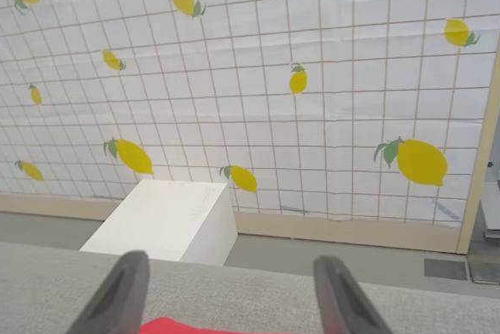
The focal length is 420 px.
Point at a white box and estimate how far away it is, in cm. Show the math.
Pixel: (171, 220)
Edge pixels: (112, 213), (235, 225)
Span in the image = sqrt((235 - 112)^2 + (225 - 213)^2) = 124 px
Physical span ≈ 26.5 cm
Depth = focal length * physical span / span in the image = 420 * 26.5 / 124 = 89.8 cm
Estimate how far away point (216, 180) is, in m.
0.90
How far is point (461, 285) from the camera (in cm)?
73.6
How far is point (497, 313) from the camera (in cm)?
29.3
